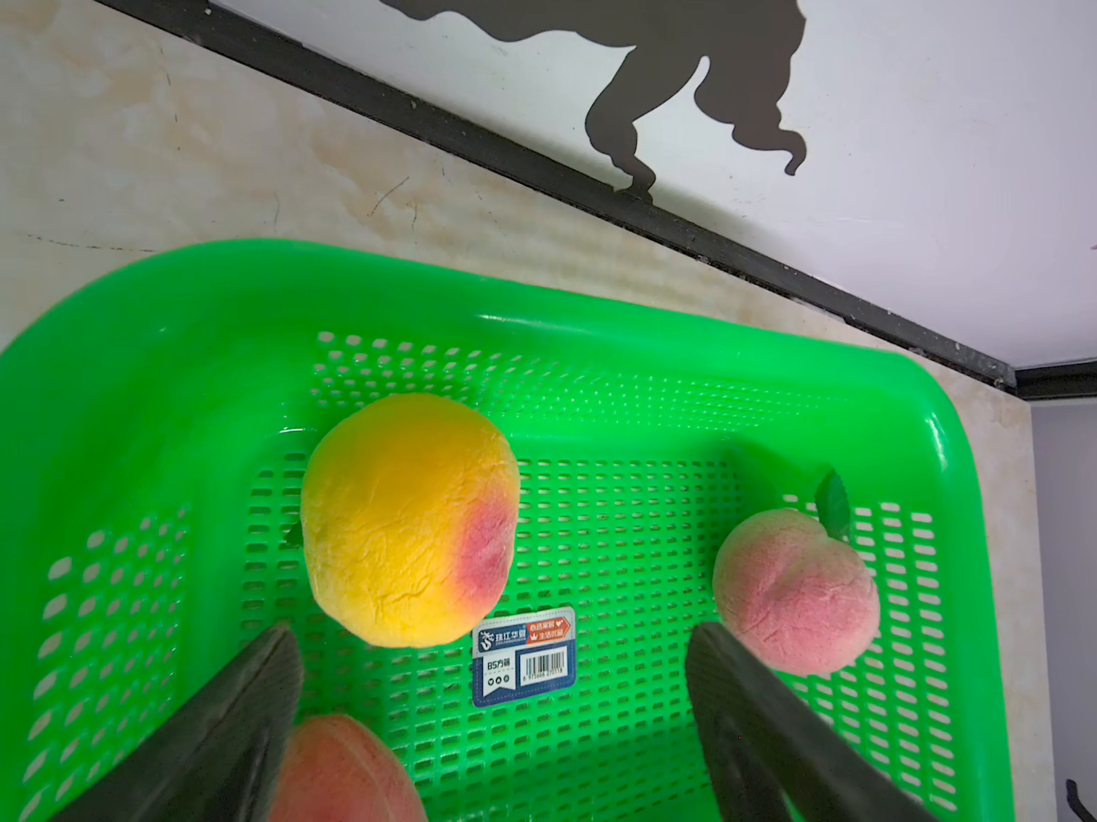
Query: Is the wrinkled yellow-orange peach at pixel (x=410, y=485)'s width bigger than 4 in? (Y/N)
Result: N.
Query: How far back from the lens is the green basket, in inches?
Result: 4.3 in.
